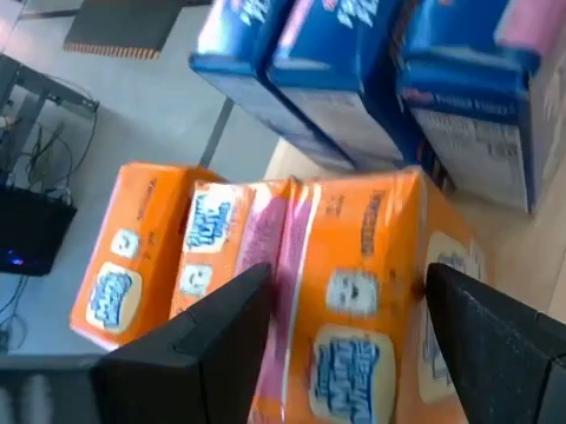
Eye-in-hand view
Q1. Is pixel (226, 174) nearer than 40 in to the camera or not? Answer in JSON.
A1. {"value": false}

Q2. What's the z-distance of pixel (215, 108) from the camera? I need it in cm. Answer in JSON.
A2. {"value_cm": 203.4}

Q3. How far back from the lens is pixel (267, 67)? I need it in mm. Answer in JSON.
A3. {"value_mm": 146}

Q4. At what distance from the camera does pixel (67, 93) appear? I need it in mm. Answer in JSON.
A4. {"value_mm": 2739}

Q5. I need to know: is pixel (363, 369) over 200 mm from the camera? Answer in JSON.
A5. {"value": false}

